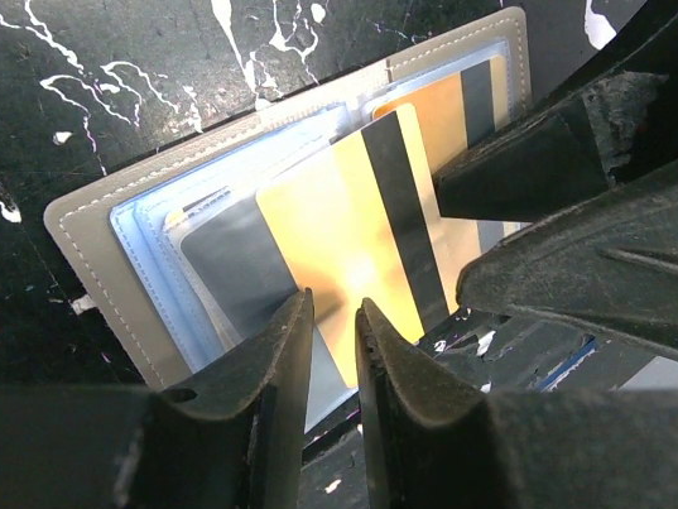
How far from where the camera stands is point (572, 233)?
0.114 m

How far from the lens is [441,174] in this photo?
16.6 centimetres

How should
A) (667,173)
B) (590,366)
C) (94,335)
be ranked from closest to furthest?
(667,173) < (94,335) < (590,366)

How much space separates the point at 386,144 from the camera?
0.479 ft

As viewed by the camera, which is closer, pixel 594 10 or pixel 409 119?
pixel 409 119

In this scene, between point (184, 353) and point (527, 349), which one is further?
point (527, 349)

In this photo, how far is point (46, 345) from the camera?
0.126m

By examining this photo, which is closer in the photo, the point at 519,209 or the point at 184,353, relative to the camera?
the point at 184,353

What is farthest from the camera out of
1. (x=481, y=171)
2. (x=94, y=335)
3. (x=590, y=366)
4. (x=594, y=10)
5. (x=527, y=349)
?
(x=590, y=366)

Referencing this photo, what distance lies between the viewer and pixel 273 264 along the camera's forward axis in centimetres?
14.1

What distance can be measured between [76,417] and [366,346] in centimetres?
7.8

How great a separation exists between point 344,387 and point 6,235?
0.365ft

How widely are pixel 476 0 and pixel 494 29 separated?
1.3 cm

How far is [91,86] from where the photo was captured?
0.362ft

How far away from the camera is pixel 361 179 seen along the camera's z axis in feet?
0.478

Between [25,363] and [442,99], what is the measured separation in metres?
0.142

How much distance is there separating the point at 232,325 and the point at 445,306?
0.274 ft

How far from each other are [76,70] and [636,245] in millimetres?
134

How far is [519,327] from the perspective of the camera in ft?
0.815

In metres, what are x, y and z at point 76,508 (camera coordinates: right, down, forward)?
(-0.016, 0.015, 0.030)

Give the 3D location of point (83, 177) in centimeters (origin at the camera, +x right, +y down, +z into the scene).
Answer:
(-6.1, -1.8, 11.6)

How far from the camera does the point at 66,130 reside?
11.1cm

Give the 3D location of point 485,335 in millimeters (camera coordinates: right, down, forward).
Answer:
(69, 38, 234)
